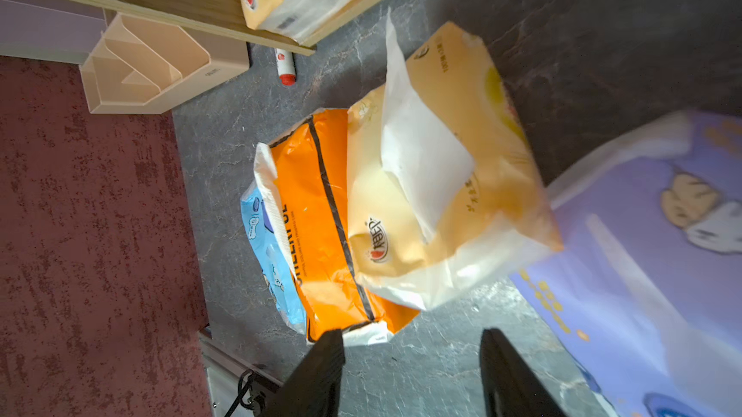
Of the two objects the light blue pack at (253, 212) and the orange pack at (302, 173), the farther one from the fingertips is the light blue pack.
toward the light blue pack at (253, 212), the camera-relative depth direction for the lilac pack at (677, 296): farther
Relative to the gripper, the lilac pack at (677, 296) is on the right.
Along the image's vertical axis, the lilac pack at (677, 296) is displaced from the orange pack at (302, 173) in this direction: down.
